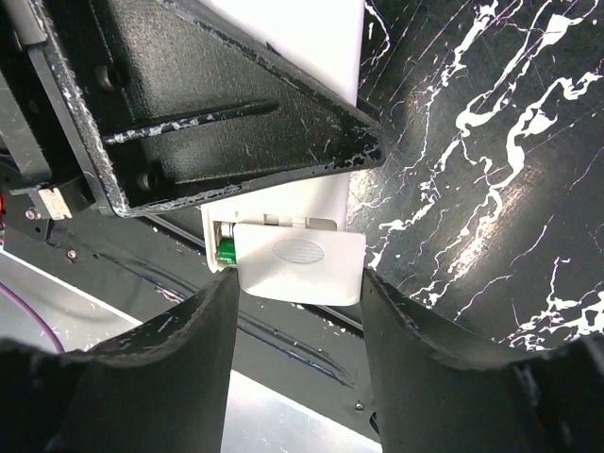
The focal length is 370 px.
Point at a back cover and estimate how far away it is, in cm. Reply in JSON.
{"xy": [300, 254], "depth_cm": 13.5}
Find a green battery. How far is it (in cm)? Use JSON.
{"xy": [226, 251], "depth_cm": 14.3}
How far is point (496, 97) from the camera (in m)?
0.27
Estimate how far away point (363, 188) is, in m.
0.32
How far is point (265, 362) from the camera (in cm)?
40.7
